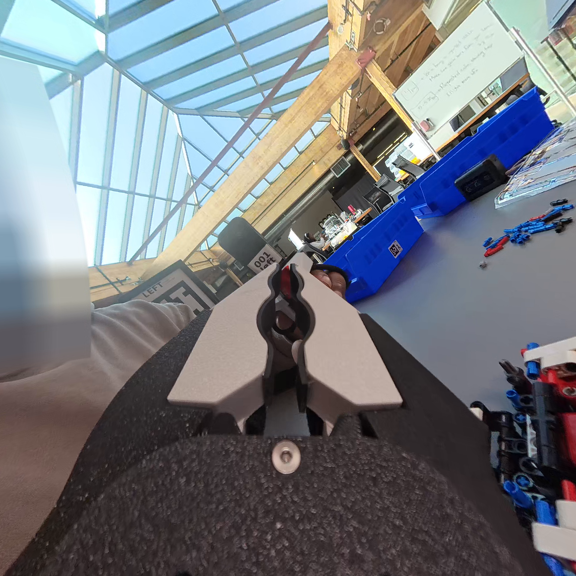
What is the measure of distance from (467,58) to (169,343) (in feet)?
11.437

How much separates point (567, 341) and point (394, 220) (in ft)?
1.647

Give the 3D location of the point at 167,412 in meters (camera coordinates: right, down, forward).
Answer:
(-0.031, 0.032, 0.061)

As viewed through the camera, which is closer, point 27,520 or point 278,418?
point 27,520

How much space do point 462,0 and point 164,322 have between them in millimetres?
6561

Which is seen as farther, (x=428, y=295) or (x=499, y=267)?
(x=428, y=295)

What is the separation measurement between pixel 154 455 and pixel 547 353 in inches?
6.90

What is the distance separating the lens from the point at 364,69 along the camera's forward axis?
4619 mm

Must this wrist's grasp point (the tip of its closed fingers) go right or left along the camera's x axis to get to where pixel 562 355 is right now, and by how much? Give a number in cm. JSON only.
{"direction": "right", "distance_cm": 13.1}

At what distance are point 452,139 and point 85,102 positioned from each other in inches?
219.37

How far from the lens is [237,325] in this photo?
88mm

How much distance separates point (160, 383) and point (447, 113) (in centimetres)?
336.4

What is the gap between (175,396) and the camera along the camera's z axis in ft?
0.213

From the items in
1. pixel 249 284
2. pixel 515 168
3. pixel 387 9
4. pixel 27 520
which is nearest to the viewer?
pixel 249 284

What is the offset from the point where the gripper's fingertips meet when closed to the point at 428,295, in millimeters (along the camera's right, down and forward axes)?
(197, 24, 185)

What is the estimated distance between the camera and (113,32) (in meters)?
3.560

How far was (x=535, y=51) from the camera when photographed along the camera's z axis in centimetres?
375.4

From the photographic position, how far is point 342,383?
0.224 ft

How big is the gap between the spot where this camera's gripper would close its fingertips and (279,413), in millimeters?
298

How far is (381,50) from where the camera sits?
4.521 m

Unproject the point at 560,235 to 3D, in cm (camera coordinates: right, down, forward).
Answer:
(27.4, -5.2, 24.3)

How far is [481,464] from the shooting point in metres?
0.052

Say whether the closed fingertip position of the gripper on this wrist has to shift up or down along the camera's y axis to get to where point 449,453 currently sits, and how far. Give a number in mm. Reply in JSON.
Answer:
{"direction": "down", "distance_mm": 51}

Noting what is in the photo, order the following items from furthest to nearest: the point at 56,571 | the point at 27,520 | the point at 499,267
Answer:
the point at 499,267, the point at 27,520, the point at 56,571

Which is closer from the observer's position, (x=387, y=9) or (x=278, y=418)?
(x=278, y=418)

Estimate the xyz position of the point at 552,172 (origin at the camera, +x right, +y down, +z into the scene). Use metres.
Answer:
(0.378, -0.165, 0.345)

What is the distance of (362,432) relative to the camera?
60mm
